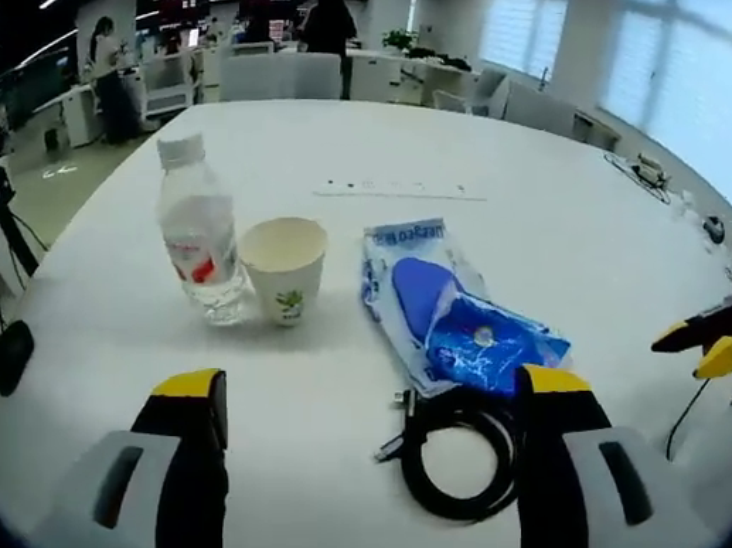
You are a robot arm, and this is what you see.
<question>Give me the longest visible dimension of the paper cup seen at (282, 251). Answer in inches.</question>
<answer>Around 3.7 inches.</answer>
